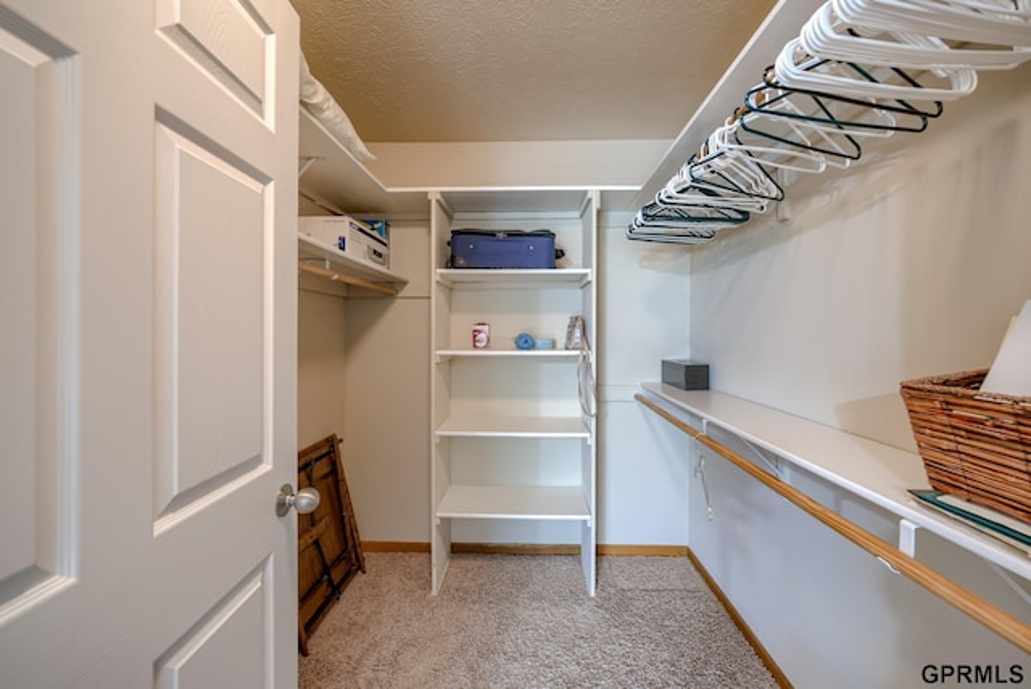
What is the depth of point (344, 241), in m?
1.716
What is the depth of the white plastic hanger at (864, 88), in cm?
71.9
